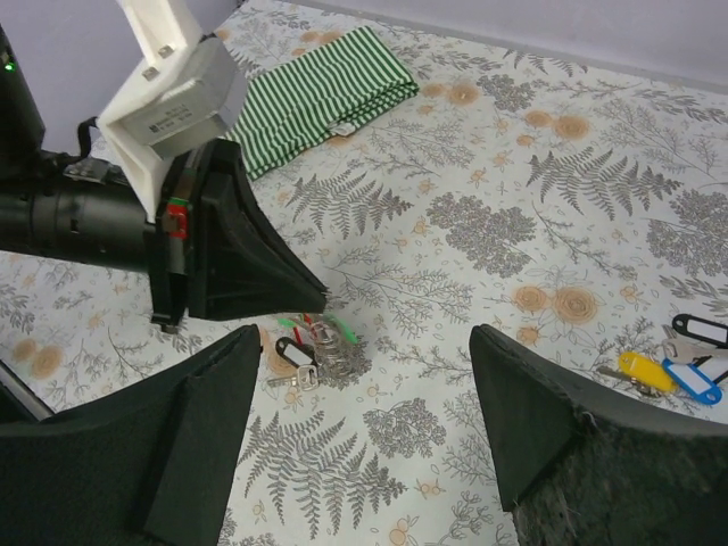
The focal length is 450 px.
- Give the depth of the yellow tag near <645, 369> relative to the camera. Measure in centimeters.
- 38.3 cm
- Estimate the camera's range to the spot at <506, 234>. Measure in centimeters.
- 47.7 cm
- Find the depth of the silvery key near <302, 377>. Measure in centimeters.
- 44.1 cm
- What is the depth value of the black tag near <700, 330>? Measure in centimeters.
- 39.1 cm
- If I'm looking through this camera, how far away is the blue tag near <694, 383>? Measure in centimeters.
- 36.5 cm
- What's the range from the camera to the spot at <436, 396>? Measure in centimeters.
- 40.8 cm
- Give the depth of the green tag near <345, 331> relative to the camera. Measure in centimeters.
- 44.1 cm
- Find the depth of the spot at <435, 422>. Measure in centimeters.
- 39.8 cm
